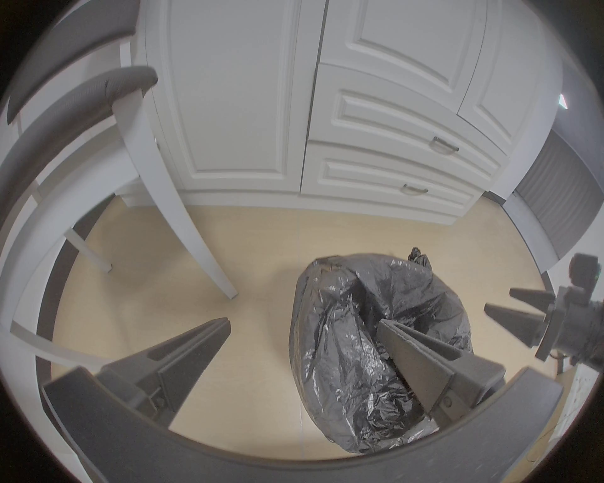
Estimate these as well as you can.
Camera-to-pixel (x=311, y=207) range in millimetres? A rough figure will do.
587 mm
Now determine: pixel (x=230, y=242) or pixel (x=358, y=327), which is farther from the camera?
pixel (x=230, y=242)
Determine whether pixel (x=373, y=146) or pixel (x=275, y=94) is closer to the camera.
pixel (x=275, y=94)
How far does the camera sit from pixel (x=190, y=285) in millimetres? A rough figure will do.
384 mm
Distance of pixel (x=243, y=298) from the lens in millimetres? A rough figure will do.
387 mm
